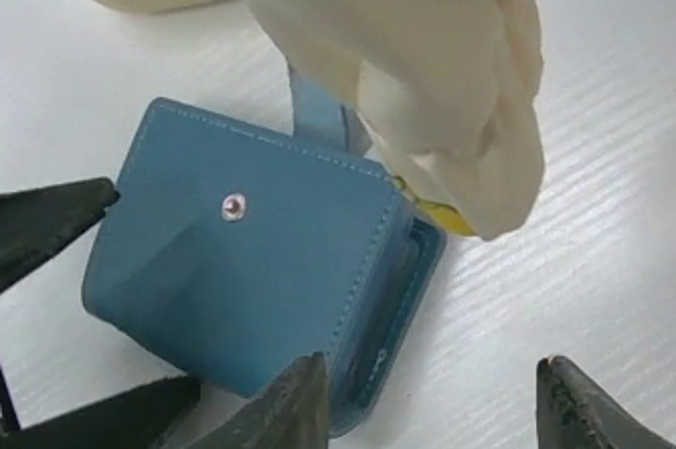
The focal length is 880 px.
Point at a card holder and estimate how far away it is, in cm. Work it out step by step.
Pixel: (268, 251)
Opposite edges: (212, 382), (308, 144)
Apparent size = sqrt((308 - 212)^2 + (382 - 144)^2) = 257 px
Physical size: about 7.6 cm
Distance = focal length * physical size / apparent size = 880 * 7.6 / 257 = 26.0 cm
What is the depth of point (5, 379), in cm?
31.8
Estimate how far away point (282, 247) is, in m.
0.257
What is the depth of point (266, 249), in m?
0.259
